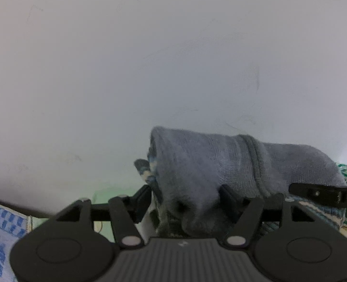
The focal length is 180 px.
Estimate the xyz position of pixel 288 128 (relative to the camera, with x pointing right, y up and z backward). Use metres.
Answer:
(0.257, 0.030, -0.341)

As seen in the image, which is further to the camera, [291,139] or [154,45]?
[291,139]

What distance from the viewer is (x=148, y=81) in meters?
0.253

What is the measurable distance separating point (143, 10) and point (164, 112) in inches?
6.41

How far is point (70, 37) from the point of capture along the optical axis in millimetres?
195

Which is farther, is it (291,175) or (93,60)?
(93,60)

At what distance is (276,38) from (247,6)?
0.256ft

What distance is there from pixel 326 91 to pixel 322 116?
7.0 centimetres

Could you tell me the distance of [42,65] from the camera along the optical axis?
205 mm

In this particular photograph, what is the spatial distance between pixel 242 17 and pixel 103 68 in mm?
222

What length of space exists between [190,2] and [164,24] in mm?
52

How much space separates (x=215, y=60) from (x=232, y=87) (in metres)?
0.056

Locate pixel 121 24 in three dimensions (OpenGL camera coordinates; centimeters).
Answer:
(-7.5, 16.1, -20.2)

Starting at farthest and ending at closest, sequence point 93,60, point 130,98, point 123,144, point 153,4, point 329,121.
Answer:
point 329,121
point 123,144
point 130,98
point 93,60
point 153,4

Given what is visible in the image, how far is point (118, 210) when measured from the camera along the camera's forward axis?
0.083 meters

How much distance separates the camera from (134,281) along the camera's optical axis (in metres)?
0.040

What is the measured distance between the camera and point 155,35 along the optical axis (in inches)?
8.56

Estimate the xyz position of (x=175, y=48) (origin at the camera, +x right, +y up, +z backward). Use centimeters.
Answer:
(0.2, 13.2, -23.2)

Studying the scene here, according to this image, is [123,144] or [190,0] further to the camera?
[123,144]

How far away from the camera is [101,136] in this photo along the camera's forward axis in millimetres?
288

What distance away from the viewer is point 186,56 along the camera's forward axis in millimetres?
241

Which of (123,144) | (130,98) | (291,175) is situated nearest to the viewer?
(291,175)

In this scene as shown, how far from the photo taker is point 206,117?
0.299m
